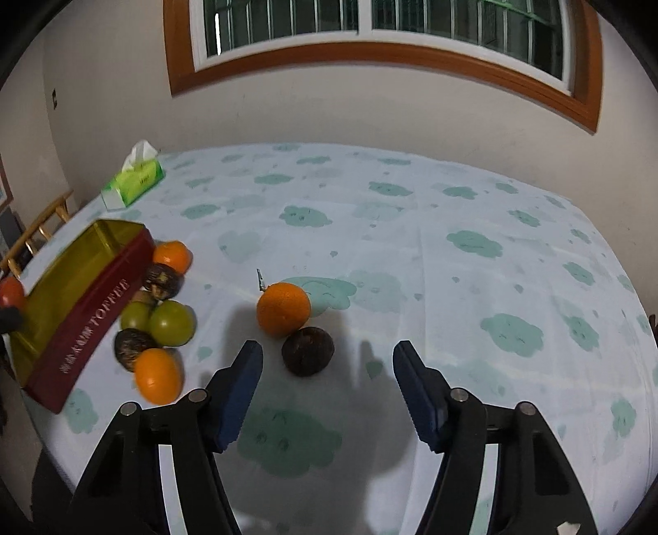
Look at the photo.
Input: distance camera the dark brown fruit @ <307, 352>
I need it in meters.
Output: 0.151 m
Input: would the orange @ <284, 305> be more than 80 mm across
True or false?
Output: false
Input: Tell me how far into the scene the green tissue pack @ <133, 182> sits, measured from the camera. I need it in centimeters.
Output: 37.9 cm
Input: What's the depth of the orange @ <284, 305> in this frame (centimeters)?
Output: 16.4 cm
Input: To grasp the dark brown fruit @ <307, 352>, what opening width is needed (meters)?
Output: 0.034 m
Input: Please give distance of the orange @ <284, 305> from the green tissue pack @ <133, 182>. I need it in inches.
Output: 18.9 in
